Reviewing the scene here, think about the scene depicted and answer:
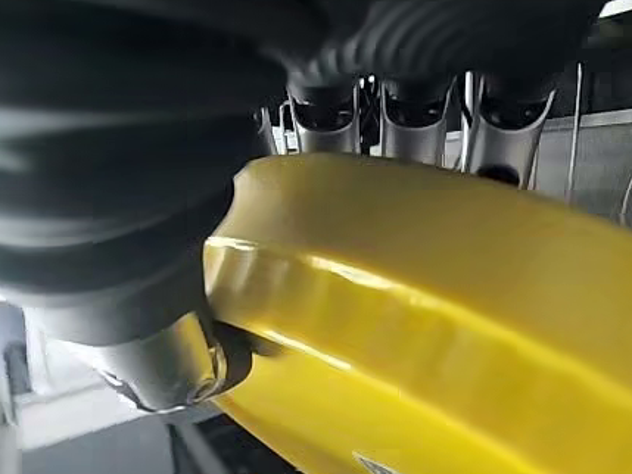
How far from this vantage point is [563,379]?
2.55 inches

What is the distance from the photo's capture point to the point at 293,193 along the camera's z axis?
9.8 centimetres

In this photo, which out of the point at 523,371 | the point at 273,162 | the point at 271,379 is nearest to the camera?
the point at 523,371

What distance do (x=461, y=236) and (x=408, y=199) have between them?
0.013m

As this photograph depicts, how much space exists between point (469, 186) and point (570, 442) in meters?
0.046

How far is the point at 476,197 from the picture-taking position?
0.084m

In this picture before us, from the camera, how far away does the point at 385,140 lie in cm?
14.7

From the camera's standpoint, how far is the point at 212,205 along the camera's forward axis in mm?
65

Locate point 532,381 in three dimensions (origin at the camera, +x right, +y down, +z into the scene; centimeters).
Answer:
(3.3, 2.2, 6.6)

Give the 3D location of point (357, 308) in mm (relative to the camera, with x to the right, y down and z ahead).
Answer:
(7, 13, 79)

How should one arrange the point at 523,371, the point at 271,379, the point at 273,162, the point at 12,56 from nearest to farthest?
the point at 12,56, the point at 523,371, the point at 273,162, the point at 271,379

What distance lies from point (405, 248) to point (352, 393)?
2.03 inches

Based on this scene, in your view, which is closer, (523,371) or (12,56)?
(12,56)

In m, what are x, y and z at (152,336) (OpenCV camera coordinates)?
(-0.026, 0.016, 0.074)

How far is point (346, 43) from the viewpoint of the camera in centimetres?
7.7

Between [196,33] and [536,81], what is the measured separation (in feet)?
0.253

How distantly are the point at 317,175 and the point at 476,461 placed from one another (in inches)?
2.75

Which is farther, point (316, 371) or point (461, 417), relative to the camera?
point (316, 371)

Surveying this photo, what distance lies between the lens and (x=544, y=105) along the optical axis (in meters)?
0.112

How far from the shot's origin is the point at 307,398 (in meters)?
0.142

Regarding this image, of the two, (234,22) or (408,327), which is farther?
(408,327)

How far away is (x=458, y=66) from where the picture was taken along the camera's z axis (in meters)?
0.089

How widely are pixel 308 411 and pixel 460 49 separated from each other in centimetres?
12.1
